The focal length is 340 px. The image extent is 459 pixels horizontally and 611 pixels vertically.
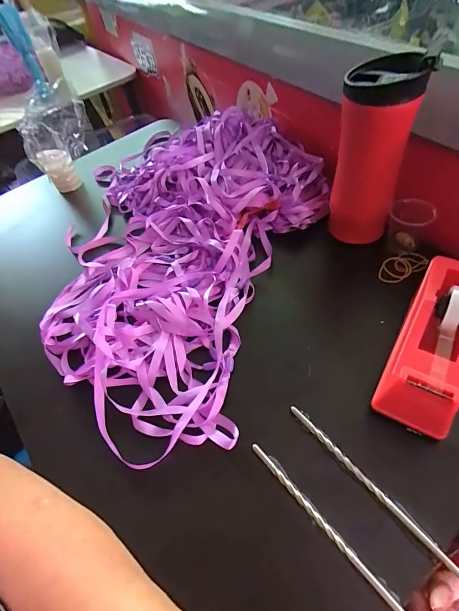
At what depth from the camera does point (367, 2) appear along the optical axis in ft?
3.660

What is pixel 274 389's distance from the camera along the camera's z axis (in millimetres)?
463

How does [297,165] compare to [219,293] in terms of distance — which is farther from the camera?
[297,165]

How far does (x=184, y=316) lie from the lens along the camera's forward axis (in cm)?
37.8

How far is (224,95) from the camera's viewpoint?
2.709 feet

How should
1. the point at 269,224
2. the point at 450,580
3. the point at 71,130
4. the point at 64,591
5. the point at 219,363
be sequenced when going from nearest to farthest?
the point at 64,591, the point at 450,580, the point at 219,363, the point at 269,224, the point at 71,130

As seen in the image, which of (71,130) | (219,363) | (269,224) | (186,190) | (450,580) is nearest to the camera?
(450,580)

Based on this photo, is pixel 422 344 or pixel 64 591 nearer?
pixel 64 591

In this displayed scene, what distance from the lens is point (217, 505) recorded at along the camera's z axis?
369 mm

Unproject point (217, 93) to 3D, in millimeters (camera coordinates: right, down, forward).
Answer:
(-29, -517, 825)

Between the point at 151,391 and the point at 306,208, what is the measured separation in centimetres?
29.8

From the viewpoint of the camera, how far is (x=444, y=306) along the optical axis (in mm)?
288

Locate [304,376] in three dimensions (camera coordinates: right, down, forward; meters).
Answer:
(0.104, 0.100, 0.472)

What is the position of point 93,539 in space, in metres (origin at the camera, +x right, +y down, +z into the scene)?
(-0.099, 0.171, 0.248)

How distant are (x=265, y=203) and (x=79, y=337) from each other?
293 millimetres

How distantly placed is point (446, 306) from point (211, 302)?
0.769 feet

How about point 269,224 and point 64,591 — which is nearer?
point 64,591

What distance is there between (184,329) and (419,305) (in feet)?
0.763

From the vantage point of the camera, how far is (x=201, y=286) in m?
0.426

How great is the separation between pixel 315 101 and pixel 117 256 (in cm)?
45.9

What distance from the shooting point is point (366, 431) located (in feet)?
1.032

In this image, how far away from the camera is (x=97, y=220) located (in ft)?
2.296
